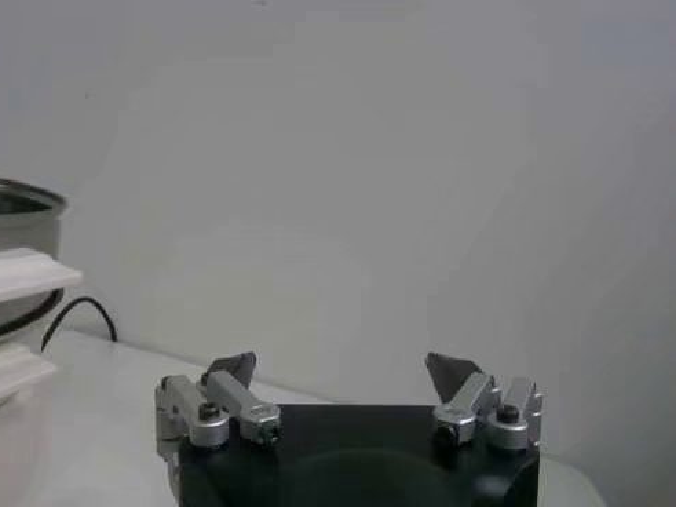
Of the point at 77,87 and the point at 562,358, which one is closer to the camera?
the point at 562,358

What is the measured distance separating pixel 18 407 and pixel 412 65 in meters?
0.482

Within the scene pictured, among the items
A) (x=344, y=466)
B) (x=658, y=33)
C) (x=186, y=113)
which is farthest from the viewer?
(x=186, y=113)

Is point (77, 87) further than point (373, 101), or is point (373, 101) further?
point (77, 87)

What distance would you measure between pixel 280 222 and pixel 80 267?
0.981 feet

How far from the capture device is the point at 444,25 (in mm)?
498

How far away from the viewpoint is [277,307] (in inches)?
22.57

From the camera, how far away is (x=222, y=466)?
12.9 centimetres

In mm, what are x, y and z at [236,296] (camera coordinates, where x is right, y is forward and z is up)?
(-131, 582, -56)

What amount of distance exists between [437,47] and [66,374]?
556mm

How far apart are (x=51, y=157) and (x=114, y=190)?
4.23 inches

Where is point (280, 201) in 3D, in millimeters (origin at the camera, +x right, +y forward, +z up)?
(-72, 561, 63)

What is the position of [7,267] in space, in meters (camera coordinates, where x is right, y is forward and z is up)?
(-0.178, 0.238, -0.008)

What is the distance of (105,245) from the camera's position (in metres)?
0.610

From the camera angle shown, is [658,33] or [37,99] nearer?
[658,33]

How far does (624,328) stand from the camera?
502mm

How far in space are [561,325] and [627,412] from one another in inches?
4.79

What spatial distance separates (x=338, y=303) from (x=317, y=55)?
0.293m

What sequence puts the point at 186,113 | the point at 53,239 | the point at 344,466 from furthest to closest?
the point at 186,113 → the point at 53,239 → the point at 344,466

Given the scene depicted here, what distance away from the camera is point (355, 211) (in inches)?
21.31

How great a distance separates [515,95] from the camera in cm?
49.2

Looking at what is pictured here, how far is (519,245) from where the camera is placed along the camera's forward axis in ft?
1.676

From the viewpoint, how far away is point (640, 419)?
51.3 cm
